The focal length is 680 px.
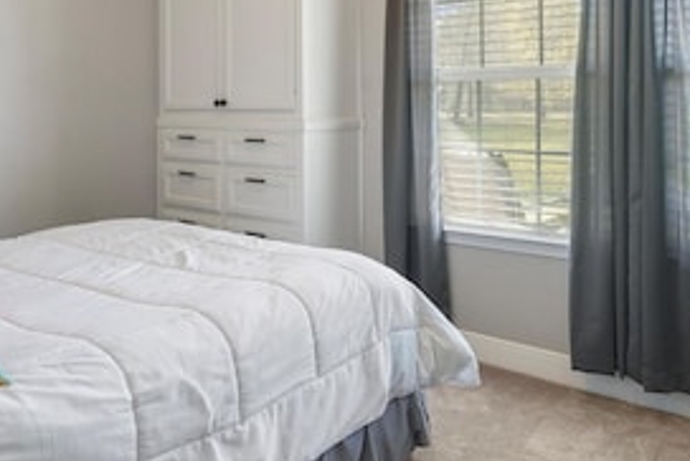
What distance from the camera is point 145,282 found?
181 cm

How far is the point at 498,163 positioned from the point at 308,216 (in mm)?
895

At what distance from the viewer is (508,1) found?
2.93 metres

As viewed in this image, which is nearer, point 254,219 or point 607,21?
point 607,21

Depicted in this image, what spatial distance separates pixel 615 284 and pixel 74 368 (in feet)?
6.86

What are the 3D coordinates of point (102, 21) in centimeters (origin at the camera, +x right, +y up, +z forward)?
(-123, 107, 323)

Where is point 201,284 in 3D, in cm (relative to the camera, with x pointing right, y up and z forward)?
(-38, -13, 177)

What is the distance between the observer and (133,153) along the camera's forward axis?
3496mm

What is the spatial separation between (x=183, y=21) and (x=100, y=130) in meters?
0.71

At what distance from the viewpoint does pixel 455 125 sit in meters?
3.17

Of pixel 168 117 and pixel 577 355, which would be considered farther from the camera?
pixel 168 117

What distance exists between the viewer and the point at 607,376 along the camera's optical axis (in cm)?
288

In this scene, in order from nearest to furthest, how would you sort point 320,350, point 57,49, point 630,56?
point 320,350 < point 630,56 < point 57,49

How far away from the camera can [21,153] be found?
3003 mm

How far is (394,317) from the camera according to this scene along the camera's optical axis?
2.05 metres

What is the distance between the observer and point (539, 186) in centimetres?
300

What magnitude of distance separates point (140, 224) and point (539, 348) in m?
1.76

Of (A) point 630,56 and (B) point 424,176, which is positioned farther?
(B) point 424,176

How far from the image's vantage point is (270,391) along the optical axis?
5.33 ft

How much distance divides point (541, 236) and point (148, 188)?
202cm

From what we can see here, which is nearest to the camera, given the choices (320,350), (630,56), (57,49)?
(320,350)

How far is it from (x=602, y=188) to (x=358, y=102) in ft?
4.08

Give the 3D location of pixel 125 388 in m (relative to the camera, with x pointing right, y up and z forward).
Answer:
(-0.42, -0.29, 1.33)
